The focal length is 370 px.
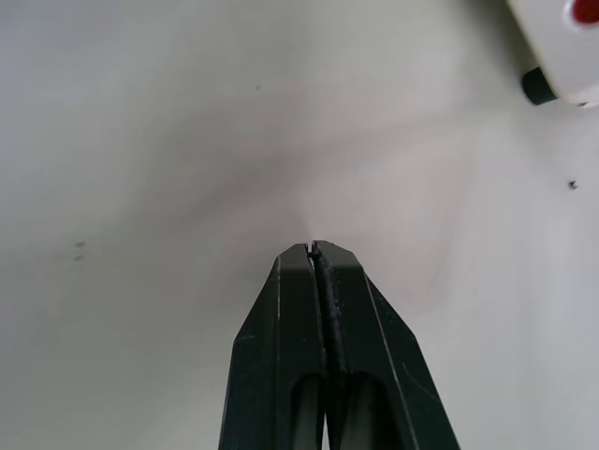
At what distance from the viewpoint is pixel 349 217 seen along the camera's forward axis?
0.112 meters

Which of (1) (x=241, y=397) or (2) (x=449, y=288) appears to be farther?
(2) (x=449, y=288)

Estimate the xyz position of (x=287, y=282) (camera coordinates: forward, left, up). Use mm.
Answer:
(71, 1, -11)

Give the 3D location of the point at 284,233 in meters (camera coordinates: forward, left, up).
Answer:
(0.103, 0.003, -0.003)

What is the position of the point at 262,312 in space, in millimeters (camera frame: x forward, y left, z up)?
(67, 6, -16)

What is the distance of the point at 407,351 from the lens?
6.1cm

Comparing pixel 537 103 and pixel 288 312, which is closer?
pixel 288 312

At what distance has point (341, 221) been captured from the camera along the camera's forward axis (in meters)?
0.110

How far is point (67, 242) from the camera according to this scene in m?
0.090

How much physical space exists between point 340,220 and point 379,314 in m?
0.048

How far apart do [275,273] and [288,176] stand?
0.041m

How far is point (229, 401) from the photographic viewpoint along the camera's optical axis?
0.055 m

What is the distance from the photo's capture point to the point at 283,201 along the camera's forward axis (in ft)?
0.346

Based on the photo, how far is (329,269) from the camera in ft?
0.247

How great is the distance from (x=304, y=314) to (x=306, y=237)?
4.3 centimetres

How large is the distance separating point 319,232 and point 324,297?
3.8 centimetres

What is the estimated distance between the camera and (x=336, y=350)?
2.40 inches

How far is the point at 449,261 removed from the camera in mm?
121

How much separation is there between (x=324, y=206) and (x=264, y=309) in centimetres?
4.9

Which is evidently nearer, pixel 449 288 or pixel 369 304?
pixel 369 304
